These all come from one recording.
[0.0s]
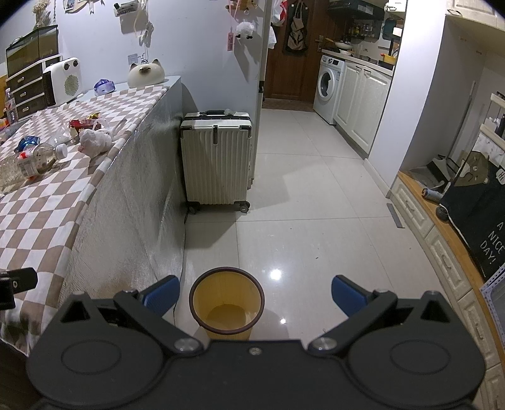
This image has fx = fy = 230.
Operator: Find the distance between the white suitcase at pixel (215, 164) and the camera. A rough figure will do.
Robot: 114 cm from the camera.
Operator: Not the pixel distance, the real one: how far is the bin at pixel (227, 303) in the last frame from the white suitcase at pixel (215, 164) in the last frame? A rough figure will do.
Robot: Straight line: 66 cm.
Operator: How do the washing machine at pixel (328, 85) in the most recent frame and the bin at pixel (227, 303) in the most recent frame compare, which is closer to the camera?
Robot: the bin
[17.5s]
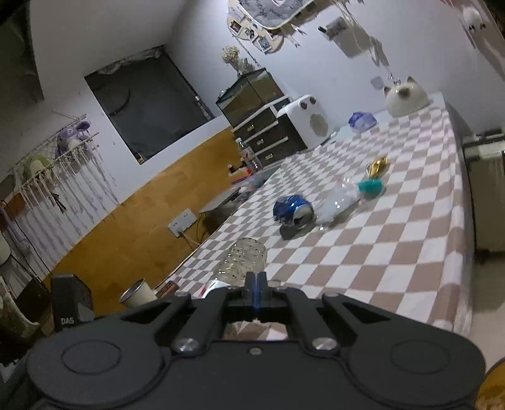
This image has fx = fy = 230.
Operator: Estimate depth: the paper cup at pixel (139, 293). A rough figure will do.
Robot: Approximately 43 cm.
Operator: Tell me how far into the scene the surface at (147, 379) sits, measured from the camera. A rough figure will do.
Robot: Approximately 4 cm.
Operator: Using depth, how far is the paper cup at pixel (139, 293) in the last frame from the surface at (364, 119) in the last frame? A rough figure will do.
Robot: 89 cm or so.
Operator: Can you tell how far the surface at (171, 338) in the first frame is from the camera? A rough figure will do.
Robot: I'd estimate 6 cm.
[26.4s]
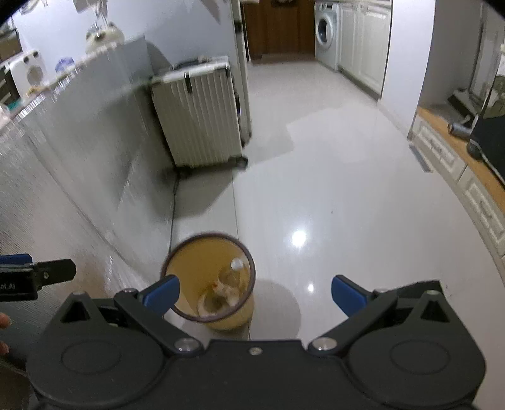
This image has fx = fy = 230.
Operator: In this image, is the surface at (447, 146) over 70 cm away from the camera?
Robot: Yes
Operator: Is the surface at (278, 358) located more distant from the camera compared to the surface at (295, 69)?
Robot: No
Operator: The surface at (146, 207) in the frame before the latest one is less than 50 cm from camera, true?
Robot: No
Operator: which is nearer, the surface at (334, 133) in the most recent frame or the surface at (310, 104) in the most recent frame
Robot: Pretty sure it's the surface at (334, 133) in the most recent frame.
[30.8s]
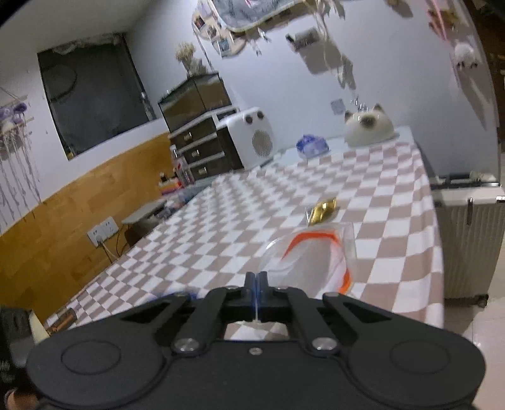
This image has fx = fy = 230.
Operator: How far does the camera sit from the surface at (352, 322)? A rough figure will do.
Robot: Estimated at 6 cm.
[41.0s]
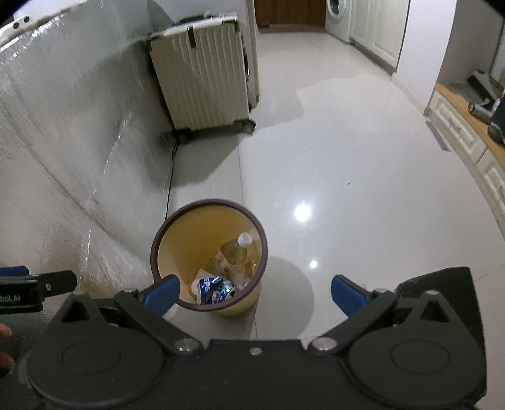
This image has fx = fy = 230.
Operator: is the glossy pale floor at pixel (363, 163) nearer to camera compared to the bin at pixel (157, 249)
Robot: No
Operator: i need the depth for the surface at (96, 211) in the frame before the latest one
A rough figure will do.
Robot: Its depth is about 100 cm.
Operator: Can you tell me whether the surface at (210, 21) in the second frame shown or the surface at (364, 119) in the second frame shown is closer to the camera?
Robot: Pretty sure it's the surface at (364, 119) in the second frame shown.
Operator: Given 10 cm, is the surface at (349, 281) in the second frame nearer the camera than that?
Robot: No
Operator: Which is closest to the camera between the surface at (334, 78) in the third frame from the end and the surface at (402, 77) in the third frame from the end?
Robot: The surface at (402, 77) in the third frame from the end is closest.
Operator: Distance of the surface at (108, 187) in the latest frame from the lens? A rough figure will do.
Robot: It's roughly 46 cm from the lens.
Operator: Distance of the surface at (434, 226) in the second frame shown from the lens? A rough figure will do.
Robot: 24 cm from the camera.
